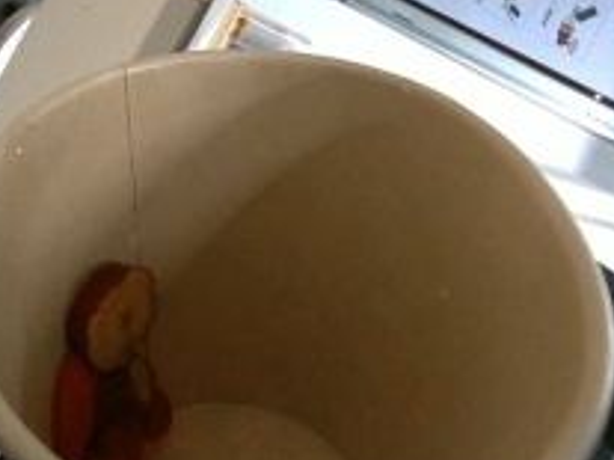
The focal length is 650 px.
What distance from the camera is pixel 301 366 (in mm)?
146

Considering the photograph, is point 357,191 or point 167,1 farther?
point 167,1

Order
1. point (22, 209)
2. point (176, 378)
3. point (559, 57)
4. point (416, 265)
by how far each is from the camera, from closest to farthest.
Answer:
point (22, 209) < point (416, 265) < point (176, 378) < point (559, 57)

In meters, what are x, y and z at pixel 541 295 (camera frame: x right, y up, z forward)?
(0.027, -0.008, 0.084)

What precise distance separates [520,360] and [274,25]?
4.713 feet

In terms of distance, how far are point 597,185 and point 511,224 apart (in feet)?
5.221

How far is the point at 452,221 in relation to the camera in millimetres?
98

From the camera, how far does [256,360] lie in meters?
0.151

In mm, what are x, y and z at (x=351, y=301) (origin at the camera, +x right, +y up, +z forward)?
(8, -13, 126)

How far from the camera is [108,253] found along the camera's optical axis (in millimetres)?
107

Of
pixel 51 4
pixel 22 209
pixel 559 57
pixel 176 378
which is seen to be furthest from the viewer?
pixel 559 57

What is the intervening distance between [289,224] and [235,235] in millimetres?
11

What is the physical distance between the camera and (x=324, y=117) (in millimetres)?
106

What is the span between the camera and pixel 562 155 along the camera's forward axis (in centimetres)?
154.2

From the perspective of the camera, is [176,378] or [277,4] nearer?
[176,378]

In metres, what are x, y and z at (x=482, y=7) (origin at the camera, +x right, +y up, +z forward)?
(0.377, 0.494, 1.490)

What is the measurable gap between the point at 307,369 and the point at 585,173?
5.046ft

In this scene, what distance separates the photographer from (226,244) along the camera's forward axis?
12.9 cm

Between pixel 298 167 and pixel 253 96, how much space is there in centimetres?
1.8

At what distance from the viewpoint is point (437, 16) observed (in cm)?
147.5

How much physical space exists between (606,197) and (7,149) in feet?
5.350

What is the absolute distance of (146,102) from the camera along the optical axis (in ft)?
0.308

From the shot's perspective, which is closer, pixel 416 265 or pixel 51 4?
pixel 416 265
